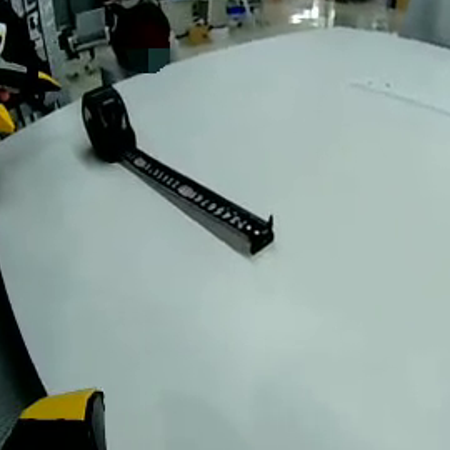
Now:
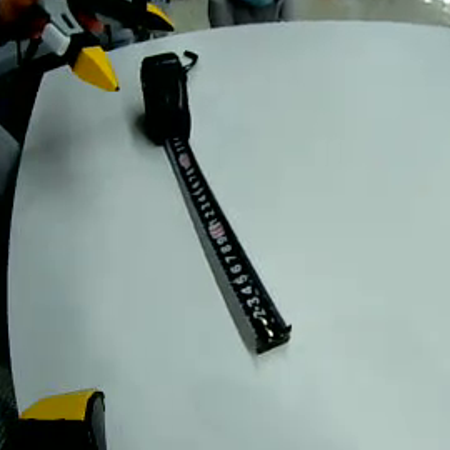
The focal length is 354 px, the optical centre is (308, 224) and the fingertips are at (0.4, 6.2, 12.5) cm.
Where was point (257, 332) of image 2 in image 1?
[248, 236]
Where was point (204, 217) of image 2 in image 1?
[172, 187]
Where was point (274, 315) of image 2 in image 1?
[257, 222]
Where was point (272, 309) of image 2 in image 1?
[253, 217]
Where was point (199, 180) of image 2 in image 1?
[158, 168]
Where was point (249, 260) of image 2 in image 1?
[222, 197]
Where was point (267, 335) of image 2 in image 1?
[257, 236]
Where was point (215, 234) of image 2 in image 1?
[186, 193]
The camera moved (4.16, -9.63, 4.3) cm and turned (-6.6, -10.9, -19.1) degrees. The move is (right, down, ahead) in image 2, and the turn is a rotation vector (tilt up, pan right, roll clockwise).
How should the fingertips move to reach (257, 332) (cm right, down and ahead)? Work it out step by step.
In image 1: (248, 236)
Lens distortion: small
With the camera's turn undone = (248, 236) rotated by (6.6, 10.9, 19.1) degrees = (321, 187)
Parallax in y = 187 - 332 = -145 px
Pixels from centre = 187 - 224 = -37 px
Depth = (focal length × move down - pixels from centre × move ahead) / parallax = (354 × (-9.63) - (-37) × 4.3) / (-145) = (-3409.02 - (-159.1)) / (-145) = -3249.92 / (-145) = 22.4 cm
Right of the camera ≈ -3.3 cm
Down from the camera ≈ 7.1 cm
Offset = (right, down, depth) - fingertips = (-3.3, 7.1, 22.4) - (0.4, 6.2, 12.5) = (-3.7, 0.9, 9.9) cm
Between the fingers? no
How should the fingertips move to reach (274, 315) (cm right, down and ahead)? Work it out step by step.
In image 1: (257, 222)
Lens distortion: small
With the camera's turn undone = (257, 222) rotated by (6.6, 10.9, 19.1) degrees = (334, 176)
Parallax in y = 176 - 315 = -139 px
Pixels from centre = 176 - 224 = -48 px
Depth = (focal length × move down - pixels from centre × move ahead) / parallax = (354 × (-9.63) - (-48) × 4.3) / (-139) = (-3409.02 - (-206.4)) / (-139) = -3202.62 / (-139) = 23.0 cm
Right of the camera ≈ -2.3 cm
Down from the camera ≈ 6.1 cm
Offset = (right, down, depth) - fingertips = (-2.3, 6.1, 23.0) - (0.4, 6.2, 12.5) = (-2.7, -0.1, 10.5) cm
Between the fingers? no
